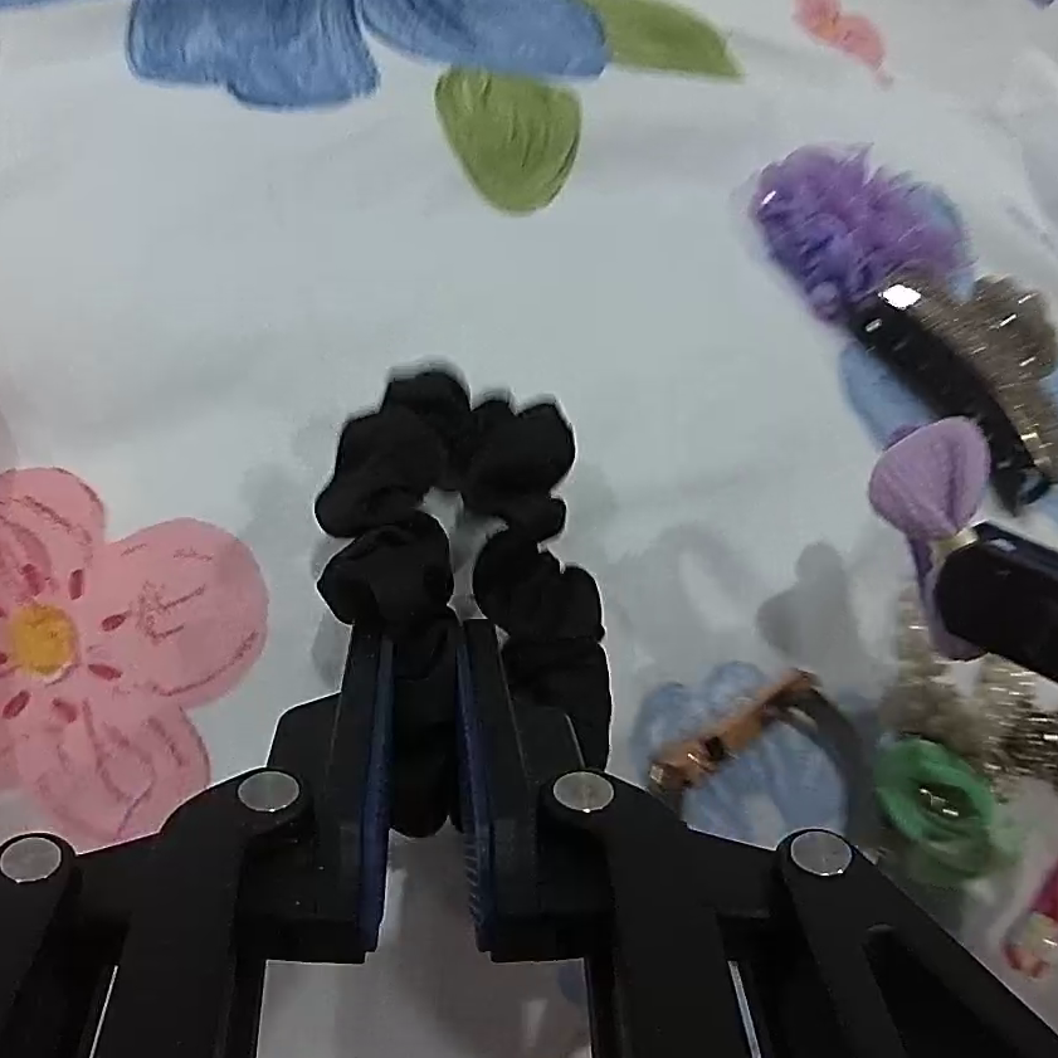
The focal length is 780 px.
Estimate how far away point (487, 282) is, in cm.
20.0
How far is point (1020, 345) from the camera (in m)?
0.21
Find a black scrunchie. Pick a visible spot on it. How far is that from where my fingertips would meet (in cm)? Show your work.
Where the fingertips would meet: pixel (418, 647), depth ~ 13.1 cm
Black scrunchie: pixel (424, 438), depth ~ 13.6 cm
Forward = object depth - fingertip depth = 13.6 - 13.1 = 0.5 cm
Right of the fingertips ~ 0.1 cm
Down from the fingertips ~ -3.6 cm
Distance = sqrt(forward**2 + right**2 + down**2) = sqrt(0.5**2 + 0.1**2 + (-3.6)**2) = 3.6 cm
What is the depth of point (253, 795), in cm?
7.7
